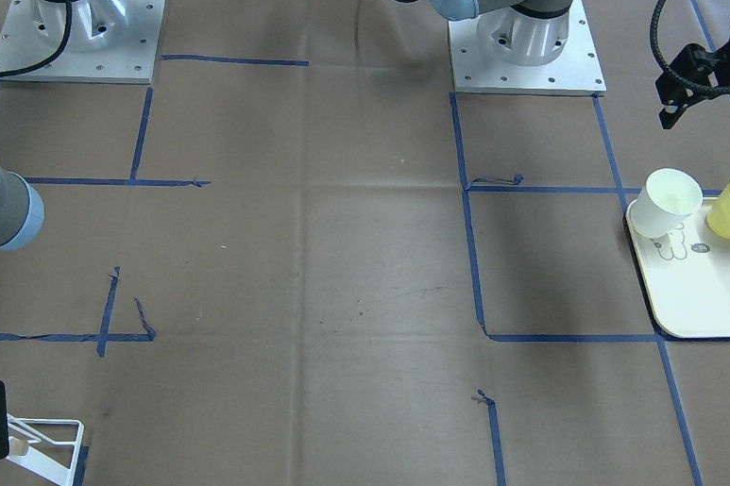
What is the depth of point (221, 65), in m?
1.080
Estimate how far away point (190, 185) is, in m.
0.960
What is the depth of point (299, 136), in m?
1.018
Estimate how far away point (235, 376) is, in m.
0.826
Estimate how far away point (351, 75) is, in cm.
108.5
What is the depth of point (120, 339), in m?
0.840
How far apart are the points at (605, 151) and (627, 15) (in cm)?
32.9
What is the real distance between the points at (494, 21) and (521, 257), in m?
0.412
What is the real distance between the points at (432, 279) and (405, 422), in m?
0.200
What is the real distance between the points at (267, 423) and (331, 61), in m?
0.604
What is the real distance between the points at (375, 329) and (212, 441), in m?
0.246
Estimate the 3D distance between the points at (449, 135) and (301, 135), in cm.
23.0
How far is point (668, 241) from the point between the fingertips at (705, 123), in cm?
29.9
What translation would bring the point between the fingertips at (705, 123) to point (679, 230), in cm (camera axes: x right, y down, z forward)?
10.5, 10.9, 26.7
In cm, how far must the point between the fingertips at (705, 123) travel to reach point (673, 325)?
30.9
